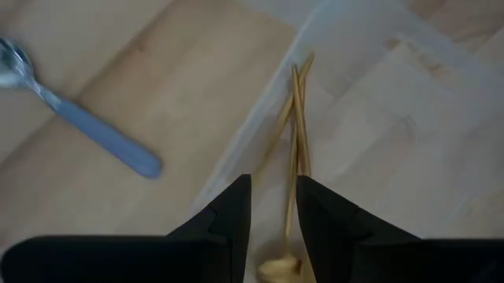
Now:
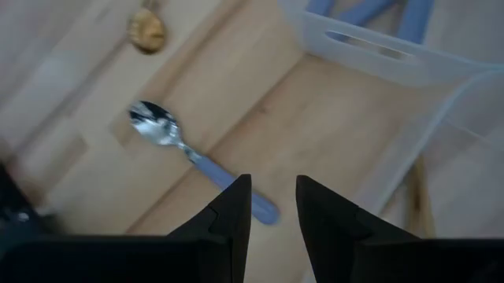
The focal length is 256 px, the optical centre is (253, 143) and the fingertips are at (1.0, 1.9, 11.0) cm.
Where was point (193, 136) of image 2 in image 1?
[53, 76]
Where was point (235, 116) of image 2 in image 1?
[107, 53]
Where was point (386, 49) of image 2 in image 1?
out of view
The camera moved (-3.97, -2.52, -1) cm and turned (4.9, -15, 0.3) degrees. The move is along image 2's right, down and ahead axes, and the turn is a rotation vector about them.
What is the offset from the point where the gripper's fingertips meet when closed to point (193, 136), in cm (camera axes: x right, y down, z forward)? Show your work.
Match in image 1: (53, 76)
Lens distortion: small
Corrected for the turn = (53, 76) rotated by (-4.9, 15, -0.3) degrees = (146, 108)
Shift in x = 146 − 193 = -47 px
Pixels from centre = 146 − 253 = -107 px
Depth = (focal length × move right − pixels from centre × move ahead) / shift = (256 × (-3.97) − (-107) × (-1)) / (-47) = (-1016.32 − 107) / (-47) = -1123.32 / (-47) = 23.9 cm
Right of the camera = (x − centre x) × depth / focal length = (193 − 253) × 23.9 / 256 = -5.6 cm
Down from the camera = (y − centre y) × depth / focal length = (136 − 143) × 23.9 / 256 = -0.7 cm
Offset = (right, down, depth) − fingertips = (-5.6, -0.7, 23.9) − (1.0, 1.9, 11.0) = (-6.6, -2.6, 12.9) cm
Is that point where the fingertips would close? no
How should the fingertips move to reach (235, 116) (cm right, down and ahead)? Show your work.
Match in image 1: (107, 53)
Lens distortion: small
Corrected for the turn = (107, 53) rotated by (-4.9, 15, -0.3) degrees = (188, 85)
Shift in x = 188 − 235 = -47 px
Pixels from centre = 188 − 253 = -65 px
Depth = (focal length × move right − pixels from centre × move ahead) / shift = (256 × (-3.97) − (-65) × (-1)) / (-47) = (-1016.32 − 65) / (-47) = -1081.32 / (-47) = 23.0 cm
Right of the camera = (x − centre x) × depth / focal length = (235 − 253) × 23.0 / 256 = -1.6 cm
Down from the camera = (y − centre y) × depth / focal length = (116 − 143) × 23.0 / 256 = -2.4 cm
Offset = (right, down, depth) − fingertips = (-1.6, -2.4, 23.0) − (1.0, 1.9, 11.0) = (-2.6, -4.3, 12.0) cm
Is that point where the fingertips would close? no
